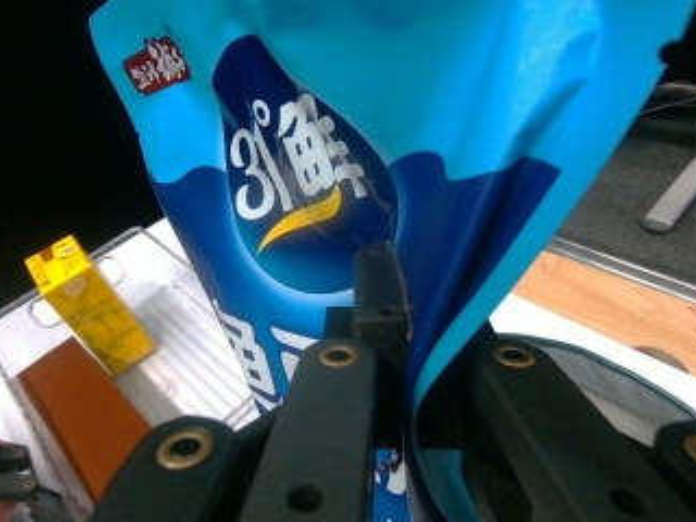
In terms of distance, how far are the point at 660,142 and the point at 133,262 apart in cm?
169.5

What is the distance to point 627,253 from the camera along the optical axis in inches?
48.63

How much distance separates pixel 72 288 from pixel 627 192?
151.2 cm

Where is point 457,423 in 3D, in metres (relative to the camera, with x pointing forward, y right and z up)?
(0.081, 0.019, -0.028)

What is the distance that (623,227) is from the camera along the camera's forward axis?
1310 millimetres

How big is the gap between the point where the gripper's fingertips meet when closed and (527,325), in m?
0.30

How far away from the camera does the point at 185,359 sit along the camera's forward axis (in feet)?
1.38

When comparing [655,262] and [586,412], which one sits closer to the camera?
[586,412]

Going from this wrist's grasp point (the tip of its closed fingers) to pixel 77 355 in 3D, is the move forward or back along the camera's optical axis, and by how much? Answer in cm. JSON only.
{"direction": "forward", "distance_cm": 25.5}

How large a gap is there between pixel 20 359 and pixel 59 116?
0.57 meters

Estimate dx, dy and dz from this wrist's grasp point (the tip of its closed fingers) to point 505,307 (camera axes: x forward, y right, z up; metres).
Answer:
(0.284, 0.123, -0.031)

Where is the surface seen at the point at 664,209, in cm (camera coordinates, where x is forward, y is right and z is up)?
(127.6, 86.4, 14.0)

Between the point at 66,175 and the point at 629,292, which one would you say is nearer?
the point at 629,292

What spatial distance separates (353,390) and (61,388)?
35.5cm

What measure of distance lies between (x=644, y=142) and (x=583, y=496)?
6.154 feet

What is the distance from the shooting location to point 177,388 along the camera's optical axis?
1.311 feet

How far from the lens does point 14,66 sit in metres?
0.79

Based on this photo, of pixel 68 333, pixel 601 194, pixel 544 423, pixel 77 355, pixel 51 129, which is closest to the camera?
pixel 544 423

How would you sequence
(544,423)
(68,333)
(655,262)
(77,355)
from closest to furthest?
(544,423), (77,355), (68,333), (655,262)

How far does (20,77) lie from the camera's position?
80.5cm

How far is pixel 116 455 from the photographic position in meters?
0.29

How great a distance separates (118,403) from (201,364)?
9.6cm

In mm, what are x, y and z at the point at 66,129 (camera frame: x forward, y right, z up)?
(872, -522, 244)

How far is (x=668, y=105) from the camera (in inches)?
65.85

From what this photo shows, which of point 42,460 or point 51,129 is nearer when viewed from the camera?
point 42,460

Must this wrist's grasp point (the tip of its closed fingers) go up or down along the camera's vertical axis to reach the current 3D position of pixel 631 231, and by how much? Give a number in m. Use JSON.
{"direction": "up", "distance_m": 0.090}

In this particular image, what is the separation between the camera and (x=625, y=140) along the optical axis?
1.62m
